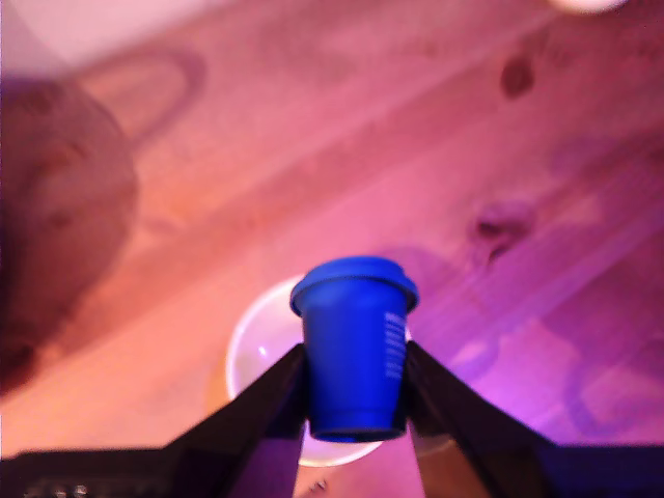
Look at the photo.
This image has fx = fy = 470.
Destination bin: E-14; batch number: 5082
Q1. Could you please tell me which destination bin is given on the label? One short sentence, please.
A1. The destination bin is E-14.

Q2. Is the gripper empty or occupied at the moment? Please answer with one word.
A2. Occupied

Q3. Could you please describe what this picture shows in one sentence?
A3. A dark gripper holds a small blue cup-shaped object above a wooden surface, with a round white item beneath it and a blurry dark object at the left, all under pinkish-purple light.

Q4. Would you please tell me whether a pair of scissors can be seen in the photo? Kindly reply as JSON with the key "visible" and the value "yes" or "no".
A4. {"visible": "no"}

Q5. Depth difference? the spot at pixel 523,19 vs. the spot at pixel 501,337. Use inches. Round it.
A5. 5 inches

